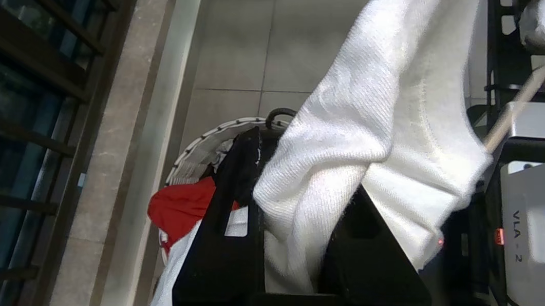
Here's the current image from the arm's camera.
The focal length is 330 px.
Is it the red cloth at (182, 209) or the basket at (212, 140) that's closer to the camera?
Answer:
the red cloth
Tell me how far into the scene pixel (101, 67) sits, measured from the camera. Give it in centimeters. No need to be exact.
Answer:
80 cm
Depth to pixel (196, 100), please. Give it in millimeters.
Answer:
1104 mm
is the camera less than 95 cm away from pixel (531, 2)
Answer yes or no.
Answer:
yes
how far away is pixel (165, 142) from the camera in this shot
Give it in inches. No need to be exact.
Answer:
39 in
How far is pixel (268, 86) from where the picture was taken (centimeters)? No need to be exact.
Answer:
109 cm
